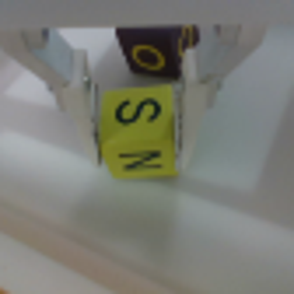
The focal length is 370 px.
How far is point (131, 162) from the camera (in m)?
0.17
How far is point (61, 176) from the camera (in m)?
0.18
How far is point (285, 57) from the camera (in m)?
0.20
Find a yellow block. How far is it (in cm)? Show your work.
Position in the image: (138, 131)
Endpoints: (102, 134), (172, 130)
Apparent span = √((172 - 102)² + (134 - 130)²) = 70 px
Physical span ≈ 3.1 cm
Depth = focal length · physical span / apparent span = 370 · 3.1 / 70 = 16.4 cm
